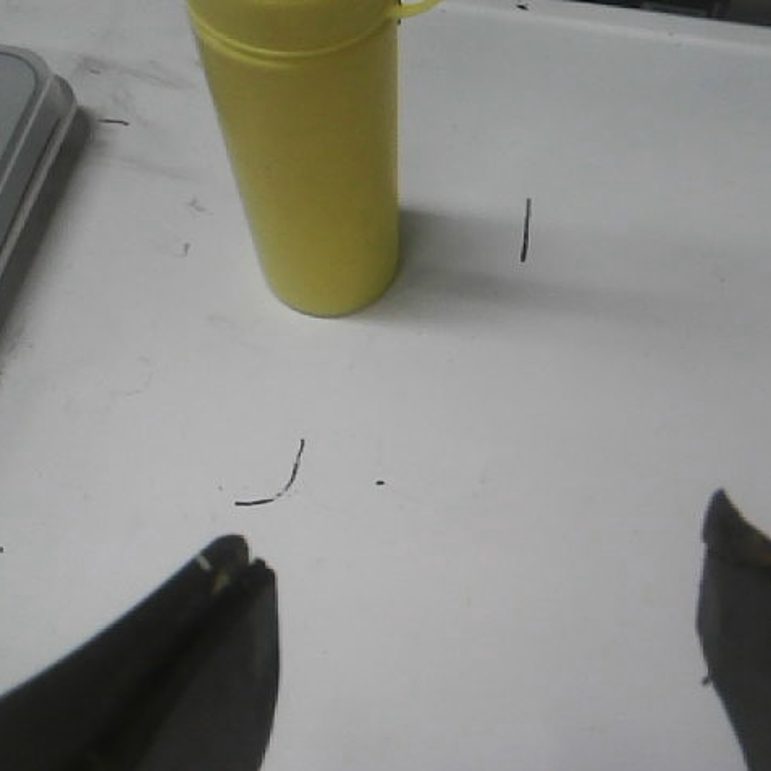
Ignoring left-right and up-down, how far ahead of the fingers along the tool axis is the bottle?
It's 5.9 in.
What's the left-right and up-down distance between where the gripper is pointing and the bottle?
Just 2.1 in left and 2.8 in up.
